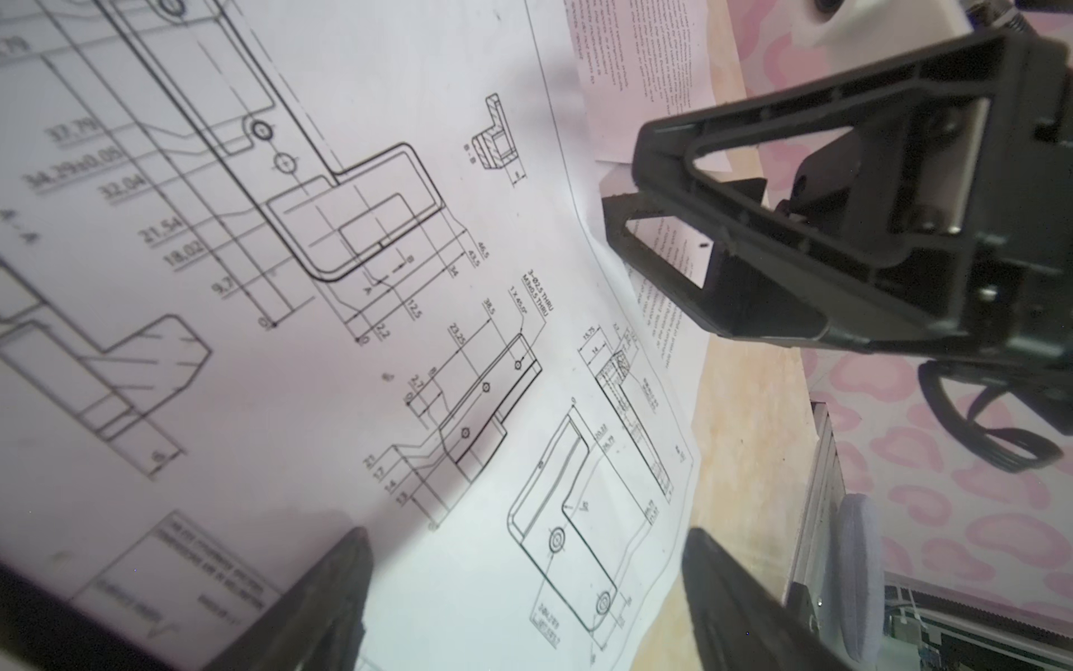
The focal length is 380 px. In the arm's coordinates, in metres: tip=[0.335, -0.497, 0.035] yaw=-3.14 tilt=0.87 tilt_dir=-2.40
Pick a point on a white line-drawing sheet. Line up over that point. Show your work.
White line-drawing sheet: at (318, 308)
Where the gripper would land: (457, 517)
Gap right in the picture: about -0.041 m
Gap up in the picture: about 0.056 m
Picture right, in the arm's axes = (cos(yaw), sin(yaw)) = (cos(-3.14), sin(-3.14)) = (-1.000, -0.002)
Picture up, in the arm's axes = (-sin(yaw), cos(yaw)) = (0.002, -1.000)
Move = gap right * picture right + gap up * picture up = -0.041 * (-1.000, -0.002) + 0.056 * (0.002, -1.000) = (0.041, -0.056) m
Target = tip + move = (0.335, -0.497) + (0.041, -0.056) = (0.376, -0.553) m
Length of the move = sqrt(0.041^2 + (-0.056)^2) = 0.069 m
Lined up already (within 0.02 m)? 0.069 >= 0.02, so no
